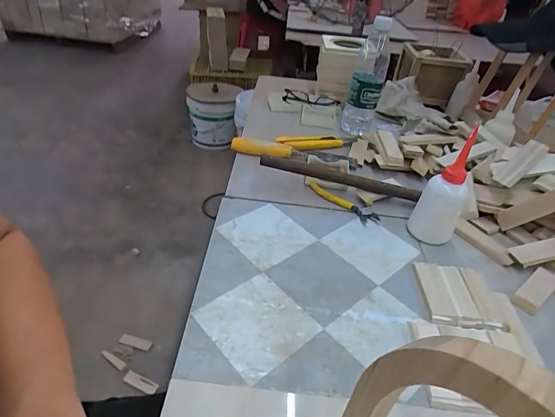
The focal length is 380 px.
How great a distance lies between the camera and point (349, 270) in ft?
1.623

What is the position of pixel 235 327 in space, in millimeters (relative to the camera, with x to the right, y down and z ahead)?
(-45, 127, 404)

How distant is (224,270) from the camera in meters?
0.466

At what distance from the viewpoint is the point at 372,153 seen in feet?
2.288

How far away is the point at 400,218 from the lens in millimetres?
590

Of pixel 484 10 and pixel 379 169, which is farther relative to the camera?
pixel 484 10

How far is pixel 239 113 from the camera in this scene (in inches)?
69.35

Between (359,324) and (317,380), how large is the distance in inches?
3.46

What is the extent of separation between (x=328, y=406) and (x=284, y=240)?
227mm

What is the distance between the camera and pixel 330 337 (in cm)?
41.1

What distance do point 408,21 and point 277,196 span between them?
152.7cm

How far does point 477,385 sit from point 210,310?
12.85 inches

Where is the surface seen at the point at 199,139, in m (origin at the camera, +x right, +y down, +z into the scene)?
(-0.429, -0.377, 2.079)

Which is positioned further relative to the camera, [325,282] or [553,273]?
[553,273]

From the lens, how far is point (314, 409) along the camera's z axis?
344mm

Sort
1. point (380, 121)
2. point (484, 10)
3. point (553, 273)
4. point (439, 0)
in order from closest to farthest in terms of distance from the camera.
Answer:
point (553, 273)
point (380, 121)
point (484, 10)
point (439, 0)

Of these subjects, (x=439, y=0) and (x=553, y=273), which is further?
(x=439, y=0)

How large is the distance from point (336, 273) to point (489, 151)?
0.368 meters

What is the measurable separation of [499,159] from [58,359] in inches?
25.29

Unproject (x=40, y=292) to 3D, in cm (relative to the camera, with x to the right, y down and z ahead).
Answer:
(-21.6, 7.6, 34.1)

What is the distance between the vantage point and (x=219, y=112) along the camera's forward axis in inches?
75.16

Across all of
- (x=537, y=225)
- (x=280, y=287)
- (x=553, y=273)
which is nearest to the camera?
(x=280, y=287)

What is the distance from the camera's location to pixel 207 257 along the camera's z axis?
0.480m
